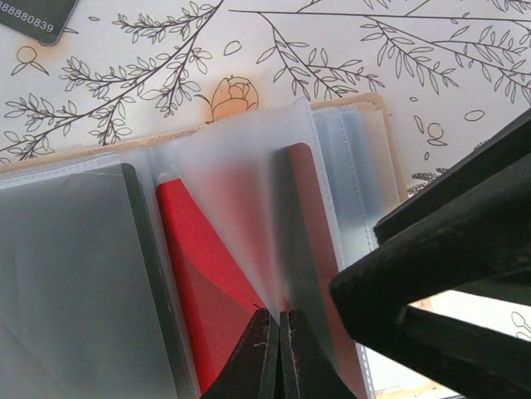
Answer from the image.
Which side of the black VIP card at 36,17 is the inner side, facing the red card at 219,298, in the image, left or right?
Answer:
right
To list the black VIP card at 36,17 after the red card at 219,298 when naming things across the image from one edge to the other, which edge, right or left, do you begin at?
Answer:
right
